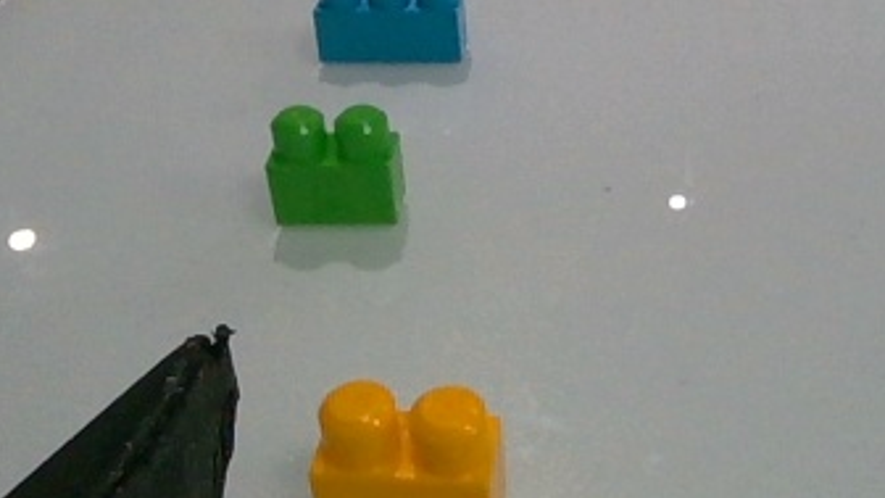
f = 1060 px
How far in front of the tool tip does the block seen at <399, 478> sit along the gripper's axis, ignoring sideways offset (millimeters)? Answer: about 167 millimeters
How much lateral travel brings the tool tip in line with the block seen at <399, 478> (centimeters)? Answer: left by 5.5 centimeters
